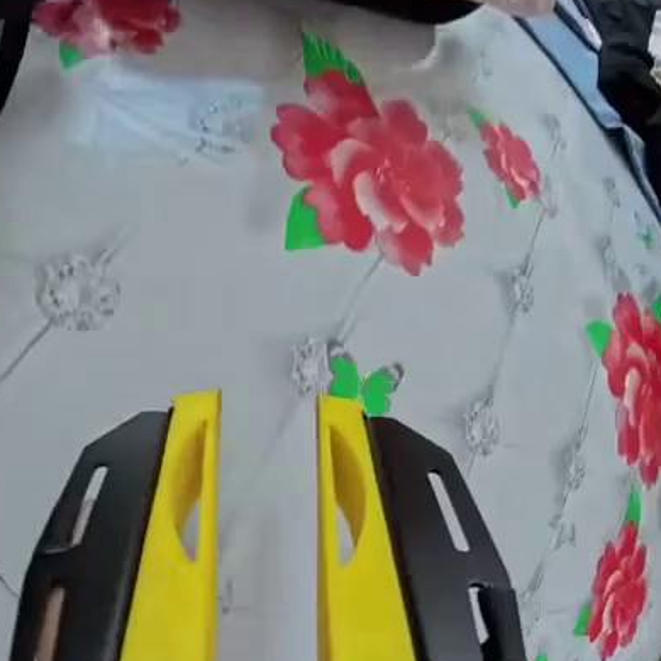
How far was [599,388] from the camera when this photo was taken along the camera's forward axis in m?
0.379

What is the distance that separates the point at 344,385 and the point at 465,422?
8.9 cm

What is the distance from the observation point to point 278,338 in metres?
0.221

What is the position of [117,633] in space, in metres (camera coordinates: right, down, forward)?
(-0.032, 0.045, 0.057)

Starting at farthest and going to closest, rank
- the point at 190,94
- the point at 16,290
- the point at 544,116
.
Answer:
1. the point at 544,116
2. the point at 190,94
3. the point at 16,290

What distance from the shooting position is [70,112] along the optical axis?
19.1 centimetres

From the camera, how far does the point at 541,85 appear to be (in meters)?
0.471

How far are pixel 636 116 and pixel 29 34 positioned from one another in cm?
73.3

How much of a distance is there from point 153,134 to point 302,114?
92 mm

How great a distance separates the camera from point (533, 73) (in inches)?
18.40

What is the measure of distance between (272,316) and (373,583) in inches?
6.36

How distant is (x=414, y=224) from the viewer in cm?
29.2

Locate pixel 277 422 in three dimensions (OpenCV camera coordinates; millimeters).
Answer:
(-24, 41, 210)

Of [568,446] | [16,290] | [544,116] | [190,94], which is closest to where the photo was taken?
[16,290]

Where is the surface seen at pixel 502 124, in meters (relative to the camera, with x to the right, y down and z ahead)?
(0.152, -0.183, 0.392)

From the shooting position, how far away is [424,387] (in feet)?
0.865

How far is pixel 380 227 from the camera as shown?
0.275 metres

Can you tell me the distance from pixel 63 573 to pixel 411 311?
232 millimetres

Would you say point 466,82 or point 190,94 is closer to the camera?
point 190,94

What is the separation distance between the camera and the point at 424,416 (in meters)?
0.259

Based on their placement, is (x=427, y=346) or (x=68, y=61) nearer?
(x=68, y=61)

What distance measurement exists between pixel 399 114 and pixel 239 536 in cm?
28.1

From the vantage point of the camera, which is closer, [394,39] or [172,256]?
[172,256]
